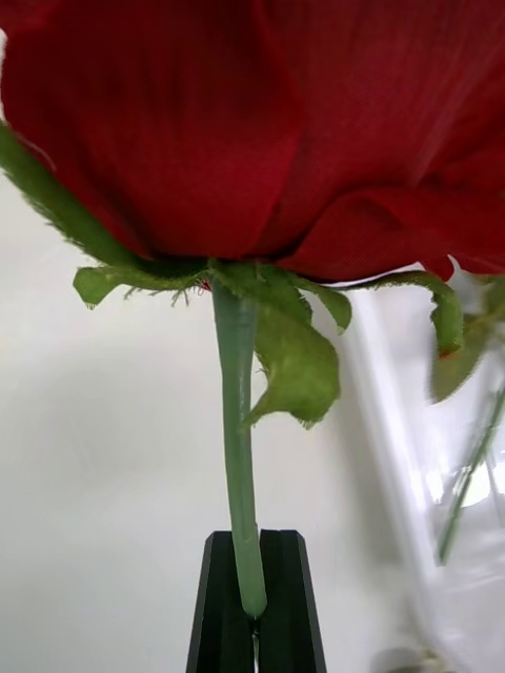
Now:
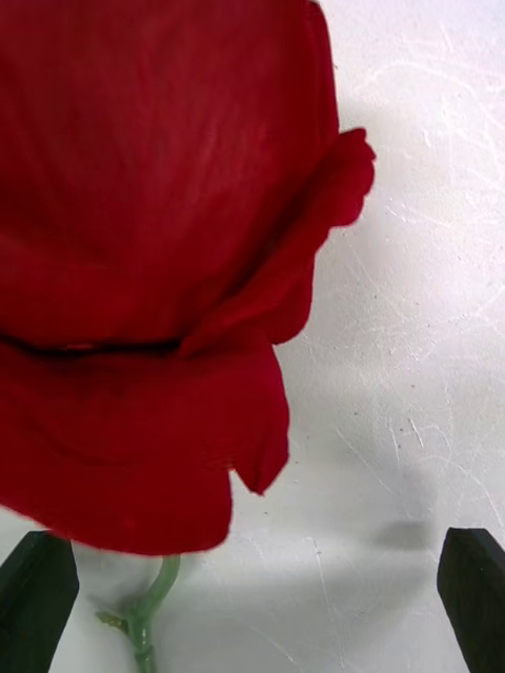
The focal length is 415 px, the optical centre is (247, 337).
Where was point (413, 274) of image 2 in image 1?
out of view
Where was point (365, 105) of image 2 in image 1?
out of view
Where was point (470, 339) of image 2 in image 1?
out of view
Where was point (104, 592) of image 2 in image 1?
out of view
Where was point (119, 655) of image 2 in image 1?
out of view
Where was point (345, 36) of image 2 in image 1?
out of view
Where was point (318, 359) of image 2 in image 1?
out of view
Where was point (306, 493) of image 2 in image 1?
out of view
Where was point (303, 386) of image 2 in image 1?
out of view
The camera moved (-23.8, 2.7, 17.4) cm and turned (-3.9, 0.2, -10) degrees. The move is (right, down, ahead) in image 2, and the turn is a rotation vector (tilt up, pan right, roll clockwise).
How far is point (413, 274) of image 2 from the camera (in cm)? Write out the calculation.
In image 1: out of view, so can't triangulate
Estimated depth ≈ 9.7 cm
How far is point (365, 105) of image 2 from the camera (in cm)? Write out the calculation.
In image 1: out of view, so can't triangulate
Estimated depth ≈ 9.0 cm
